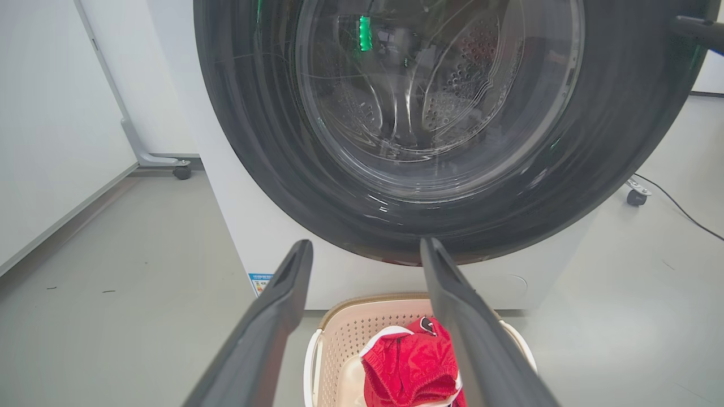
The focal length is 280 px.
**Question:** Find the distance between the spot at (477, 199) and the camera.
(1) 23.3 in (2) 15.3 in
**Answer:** (2)

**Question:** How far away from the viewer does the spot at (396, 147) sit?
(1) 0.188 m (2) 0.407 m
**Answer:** (2)

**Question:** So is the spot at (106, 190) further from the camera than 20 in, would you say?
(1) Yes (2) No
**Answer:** (1)

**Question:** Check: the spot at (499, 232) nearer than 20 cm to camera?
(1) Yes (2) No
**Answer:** (2)

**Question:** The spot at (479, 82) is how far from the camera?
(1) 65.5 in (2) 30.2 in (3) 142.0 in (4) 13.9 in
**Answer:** (4)

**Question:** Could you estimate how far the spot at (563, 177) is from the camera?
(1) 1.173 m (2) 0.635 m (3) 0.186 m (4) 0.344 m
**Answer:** (4)

